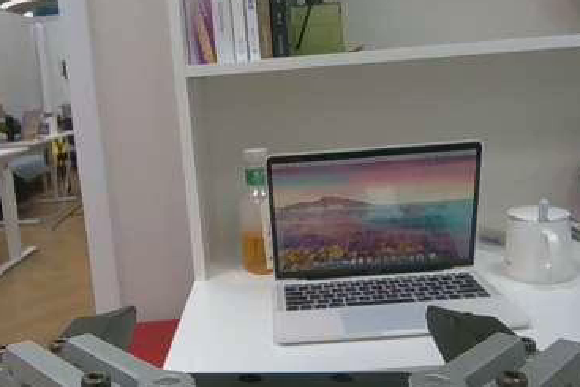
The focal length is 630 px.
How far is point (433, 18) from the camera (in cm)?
115.5
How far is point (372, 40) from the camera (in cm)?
116.3
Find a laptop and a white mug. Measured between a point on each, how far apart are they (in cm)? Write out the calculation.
Laptop: at (372, 226), depth ~ 89.9 cm
White mug: at (538, 239), depth ~ 85.3 cm
Gap across the image ~ 22.0 cm
Depth gap = 89.9 - 85.3 = 4.6 cm
Distance = sqrt(gap across the image**2 + depth gap**2) = sqrt(22.0**2 + 4.6**2) = 22.5 cm
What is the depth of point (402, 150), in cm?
85.0
